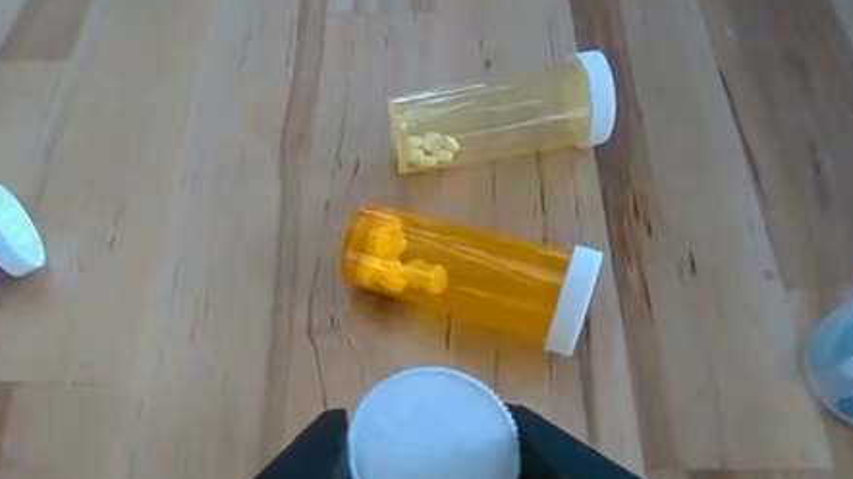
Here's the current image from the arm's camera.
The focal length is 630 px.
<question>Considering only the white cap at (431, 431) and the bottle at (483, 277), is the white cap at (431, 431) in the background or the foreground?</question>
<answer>The foreground.</answer>
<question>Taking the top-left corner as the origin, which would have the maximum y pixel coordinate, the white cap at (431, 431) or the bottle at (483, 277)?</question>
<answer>The white cap.</answer>
